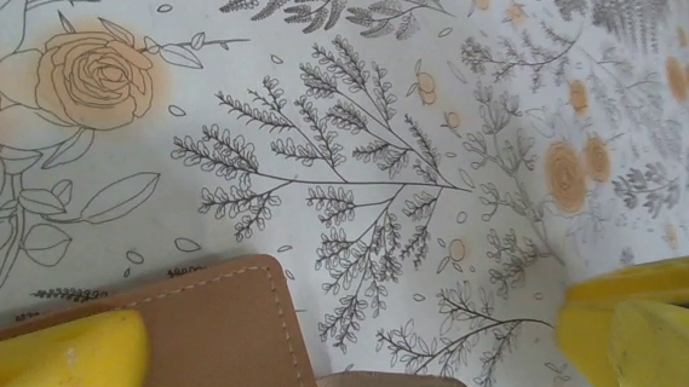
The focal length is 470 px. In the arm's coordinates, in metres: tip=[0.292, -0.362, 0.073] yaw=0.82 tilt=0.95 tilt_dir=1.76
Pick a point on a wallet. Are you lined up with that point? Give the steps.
Wallet: pixel (228, 382)
Where the gripper would land, going straight down: (274, 318)
Offset right in the picture ~ -0.013 m
Offset up in the picture ~ -0.014 m
Picture right, in the arm's axes = (cos(yaw), sin(yaw)) = (cos(0.82), sin(0.82)) = (0.682, 0.731)
Picture up, in the arm's axes = (-sin(yaw), cos(yaw)) = (-0.731, 0.682)
Move = offset right * picture right + offset up * picture up = -0.013 * (0.682, 0.731) + (-0.014) * (-0.731, 0.682) = (0.001, -0.019) m
New position = tip + move = (0.292, -0.362) + (0.001, -0.019) = (0.293, -0.381) m
Distance to move = sqrt(0.001**2 + (-0.019)**2) = 0.019 m
Lined up (within 0.02 m)? 0.019 < 0.02, so yes
